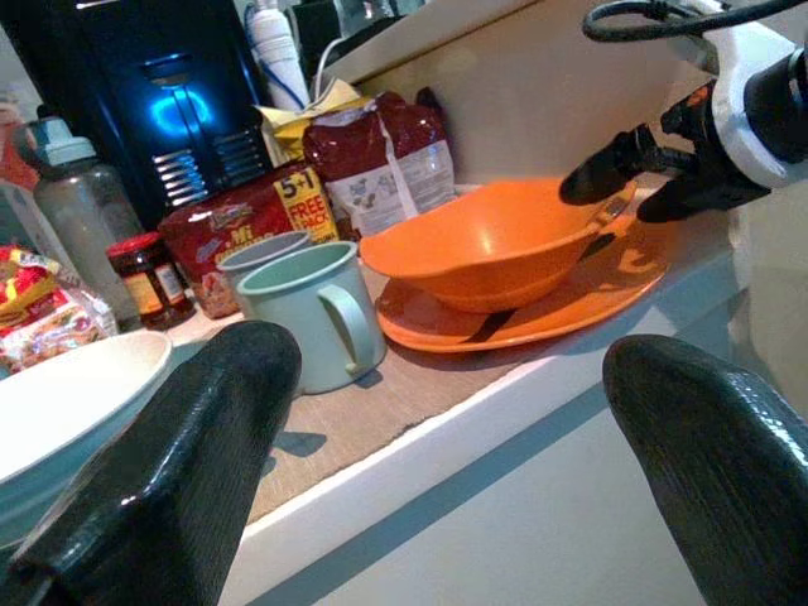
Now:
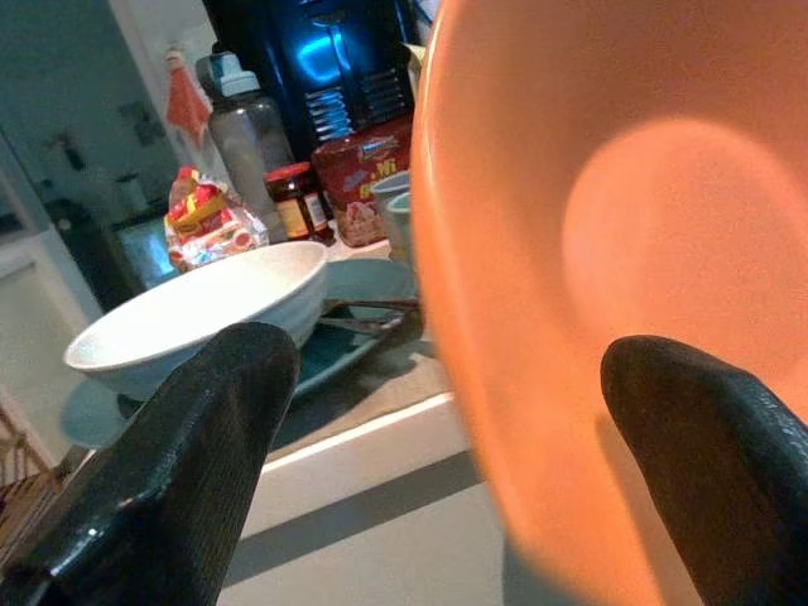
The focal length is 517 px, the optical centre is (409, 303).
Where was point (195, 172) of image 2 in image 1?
[15, 253]
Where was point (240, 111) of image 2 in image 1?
[73, 180]
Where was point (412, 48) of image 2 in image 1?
[263, 110]
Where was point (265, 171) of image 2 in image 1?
[108, 243]
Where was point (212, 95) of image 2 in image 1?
[37, 164]
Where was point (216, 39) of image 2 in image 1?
[41, 101]
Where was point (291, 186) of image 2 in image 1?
[138, 259]
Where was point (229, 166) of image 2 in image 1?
[64, 240]
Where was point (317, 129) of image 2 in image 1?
[169, 194]
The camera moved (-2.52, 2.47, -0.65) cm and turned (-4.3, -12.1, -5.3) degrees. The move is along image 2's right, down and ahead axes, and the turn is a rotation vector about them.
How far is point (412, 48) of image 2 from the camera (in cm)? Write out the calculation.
Match in image 1: (263, 110)
Lens distortion: small
With the camera's turn undone = (263, 110) rotated by (4.3, 12.1, 5.3) degrees = (393, 64)
Parallax in x = 393 - 412 = -19 px
Pixels from centre = 393 - 409 = -16 px
Depth = (focal length * move right - pixels from centre * move ahead) / parallax = (517 * (-2.52) - (-16) * (-0.65)) / (-19) = (-1302.84 - 10.4) / (-19) = -1313.24 / (-19) = 69.1 cm
